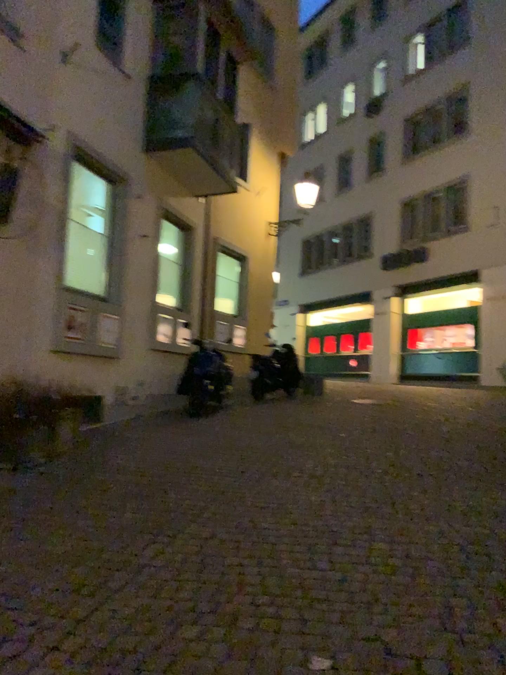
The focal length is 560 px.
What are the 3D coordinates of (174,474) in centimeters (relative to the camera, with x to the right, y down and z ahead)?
(-68, 127, 492)

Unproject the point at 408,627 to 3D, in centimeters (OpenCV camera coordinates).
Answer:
(66, 125, 235)

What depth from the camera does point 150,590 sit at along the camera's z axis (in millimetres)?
2740

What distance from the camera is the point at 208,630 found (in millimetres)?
2352

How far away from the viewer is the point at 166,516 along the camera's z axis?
3822mm

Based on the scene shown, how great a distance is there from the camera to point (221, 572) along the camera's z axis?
2.94 m

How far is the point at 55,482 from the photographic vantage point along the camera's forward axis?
14.6 ft

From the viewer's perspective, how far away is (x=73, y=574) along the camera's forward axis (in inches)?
114

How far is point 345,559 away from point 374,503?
104 cm

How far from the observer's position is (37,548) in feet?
10.5

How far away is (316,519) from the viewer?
3.75 metres

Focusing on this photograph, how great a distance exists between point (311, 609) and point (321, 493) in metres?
1.86

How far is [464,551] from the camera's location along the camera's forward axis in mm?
3156

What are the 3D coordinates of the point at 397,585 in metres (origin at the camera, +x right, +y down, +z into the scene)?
(0.71, 1.25, 2.74)
